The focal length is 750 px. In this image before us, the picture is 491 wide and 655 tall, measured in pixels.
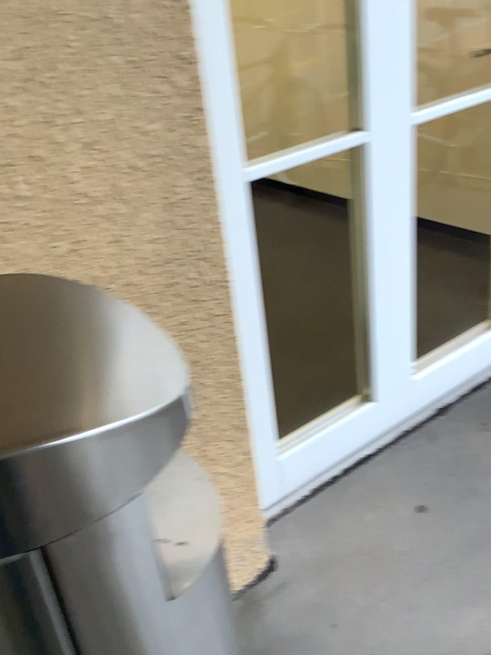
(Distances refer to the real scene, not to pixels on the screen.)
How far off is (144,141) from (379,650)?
1.15 metres

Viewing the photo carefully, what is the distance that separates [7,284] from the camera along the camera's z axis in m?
0.91

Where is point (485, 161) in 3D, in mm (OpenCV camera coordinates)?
(1087, -751, 3340)

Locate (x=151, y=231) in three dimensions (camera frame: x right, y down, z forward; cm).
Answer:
(-17, -17, 132)

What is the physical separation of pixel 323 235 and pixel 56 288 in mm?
2959

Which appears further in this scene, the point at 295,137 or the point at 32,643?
the point at 295,137

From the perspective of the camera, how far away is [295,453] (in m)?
1.98

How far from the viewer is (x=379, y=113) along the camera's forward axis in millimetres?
1758

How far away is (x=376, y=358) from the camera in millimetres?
2068

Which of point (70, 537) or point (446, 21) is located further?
point (446, 21)

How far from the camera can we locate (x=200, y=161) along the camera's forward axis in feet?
4.40

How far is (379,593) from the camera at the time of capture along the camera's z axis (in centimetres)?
172

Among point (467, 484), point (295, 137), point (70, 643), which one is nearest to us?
point (70, 643)

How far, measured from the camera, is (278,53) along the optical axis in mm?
4111

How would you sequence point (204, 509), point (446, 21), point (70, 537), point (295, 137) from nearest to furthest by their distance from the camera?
point (70, 537) → point (204, 509) → point (446, 21) → point (295, 137)

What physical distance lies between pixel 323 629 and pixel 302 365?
1123 mm

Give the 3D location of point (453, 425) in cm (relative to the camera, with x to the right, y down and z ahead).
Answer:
(63, 30, 224)

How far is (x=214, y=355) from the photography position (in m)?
1.50

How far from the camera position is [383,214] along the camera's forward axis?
1.85 meters

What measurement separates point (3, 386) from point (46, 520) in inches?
5.2

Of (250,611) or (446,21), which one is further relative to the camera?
(446,21)

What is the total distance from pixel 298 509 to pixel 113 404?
1416mm

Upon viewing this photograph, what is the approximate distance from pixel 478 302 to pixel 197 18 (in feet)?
6.56
